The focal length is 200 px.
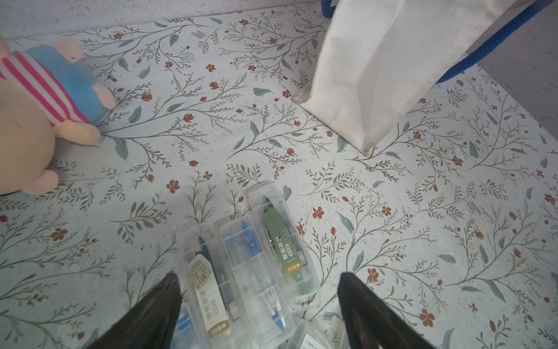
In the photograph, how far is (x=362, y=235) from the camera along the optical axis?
25.9 centimetres

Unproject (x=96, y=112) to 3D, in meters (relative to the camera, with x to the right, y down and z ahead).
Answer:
(-0.211, -0.070, 0.244)

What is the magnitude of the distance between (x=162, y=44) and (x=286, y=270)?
40.0 cm

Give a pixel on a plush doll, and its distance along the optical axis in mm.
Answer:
[36, 100], 207 mm

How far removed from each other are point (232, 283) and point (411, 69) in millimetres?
288

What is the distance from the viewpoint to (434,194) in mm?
296

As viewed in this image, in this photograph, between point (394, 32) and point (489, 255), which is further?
point (489, 255)

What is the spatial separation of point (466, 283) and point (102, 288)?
17.04 inches

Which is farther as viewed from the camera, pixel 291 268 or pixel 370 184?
pixel 370 184

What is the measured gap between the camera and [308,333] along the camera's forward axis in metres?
0.204

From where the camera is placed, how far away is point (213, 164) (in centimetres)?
27.2

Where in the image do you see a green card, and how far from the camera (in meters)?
(283, 241), 0.225 meters

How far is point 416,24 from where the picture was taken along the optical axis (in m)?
0.188

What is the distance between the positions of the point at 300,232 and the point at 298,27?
40.0 cm

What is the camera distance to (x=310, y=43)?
1.314 ft

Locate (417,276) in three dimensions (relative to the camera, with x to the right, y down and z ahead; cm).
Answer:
(19.2, 12.4, 24.7)

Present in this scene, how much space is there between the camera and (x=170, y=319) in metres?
0.084

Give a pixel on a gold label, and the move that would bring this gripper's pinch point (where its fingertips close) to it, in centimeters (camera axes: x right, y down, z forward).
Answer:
[208, 290], offset (-5.8, 6.1, 10.2)

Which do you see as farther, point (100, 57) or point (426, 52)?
point (100, 57)

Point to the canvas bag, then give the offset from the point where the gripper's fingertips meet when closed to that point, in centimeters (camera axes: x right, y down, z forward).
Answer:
[371, 69], offset (12.9, -16.7, 14.2)

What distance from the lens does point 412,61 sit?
20.6 centimetres
